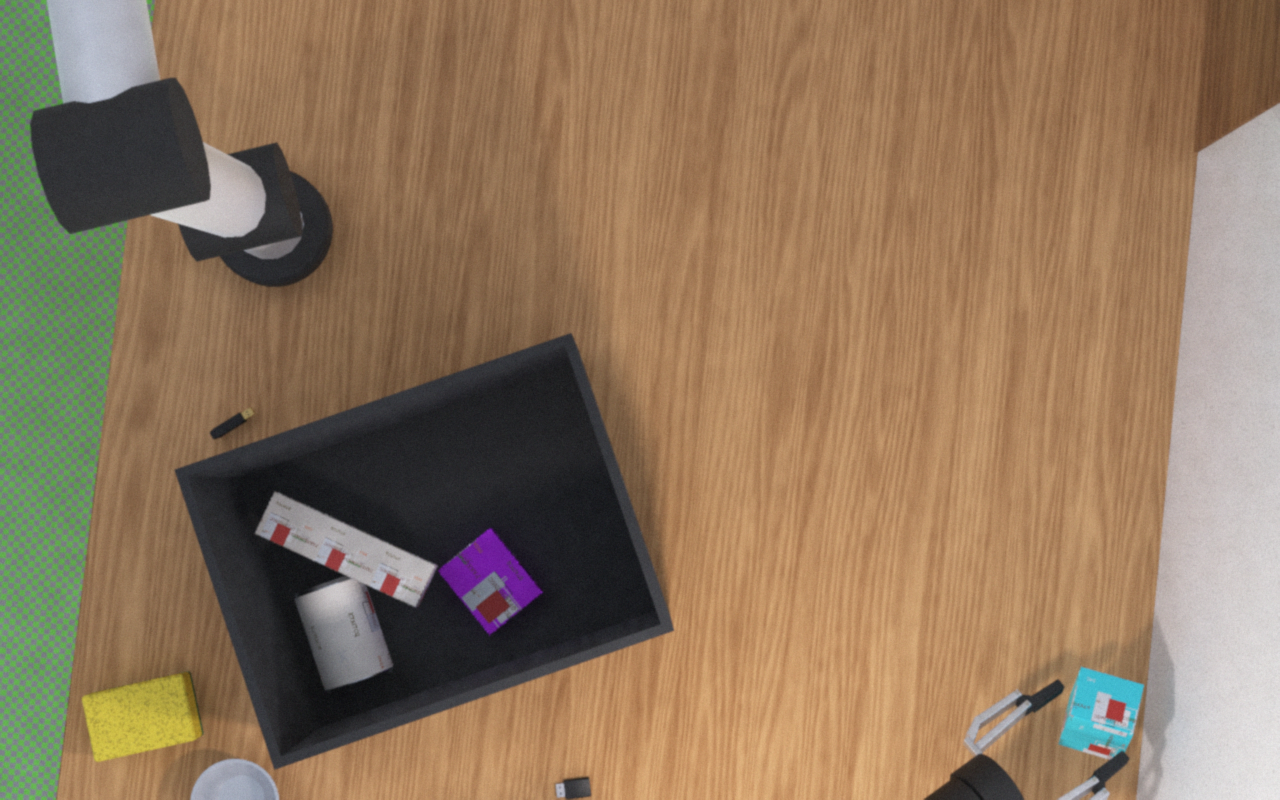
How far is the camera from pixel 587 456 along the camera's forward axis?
6.486ft

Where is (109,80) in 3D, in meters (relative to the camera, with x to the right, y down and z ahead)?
(-0.387, -0.233, 1.349)

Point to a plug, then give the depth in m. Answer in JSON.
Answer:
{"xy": [231, 423], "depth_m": 1.968}

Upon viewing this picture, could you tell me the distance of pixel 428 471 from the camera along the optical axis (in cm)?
197.6

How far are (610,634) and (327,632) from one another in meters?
0.295

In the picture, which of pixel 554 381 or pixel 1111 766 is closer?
pixel 1111 766

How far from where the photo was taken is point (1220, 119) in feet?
6.269

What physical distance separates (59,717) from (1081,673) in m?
1.448

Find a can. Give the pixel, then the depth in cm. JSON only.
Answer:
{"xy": [343, 633], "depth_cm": 189.4}

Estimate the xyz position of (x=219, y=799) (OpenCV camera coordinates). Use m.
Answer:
(-0.445, 0.423, 1.957)

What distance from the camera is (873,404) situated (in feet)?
6.505

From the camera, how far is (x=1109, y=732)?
6.004ft

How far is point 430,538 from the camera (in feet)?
6.471

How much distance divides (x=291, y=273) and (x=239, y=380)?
0.432 ft

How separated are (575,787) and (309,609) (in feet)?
1.109

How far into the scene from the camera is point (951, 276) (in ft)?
6.528

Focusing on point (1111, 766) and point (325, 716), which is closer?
point (1111, 766)

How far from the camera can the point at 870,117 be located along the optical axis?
1998 mm
